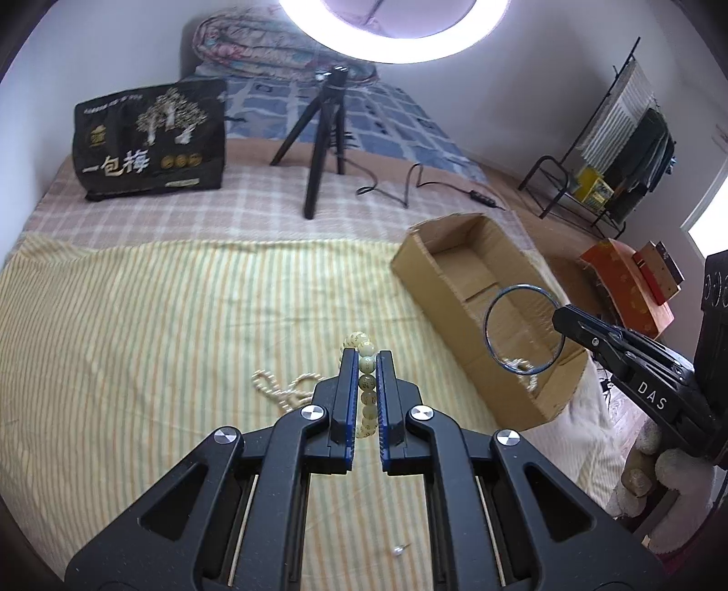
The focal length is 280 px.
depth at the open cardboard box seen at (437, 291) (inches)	10.9
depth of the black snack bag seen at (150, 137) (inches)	9.3
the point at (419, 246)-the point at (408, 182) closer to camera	point at (419, 246)
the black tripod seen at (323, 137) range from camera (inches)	12.3
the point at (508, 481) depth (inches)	1.9
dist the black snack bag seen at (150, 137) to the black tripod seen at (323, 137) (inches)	9.1
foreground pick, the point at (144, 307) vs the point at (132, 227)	point at (144, 307)
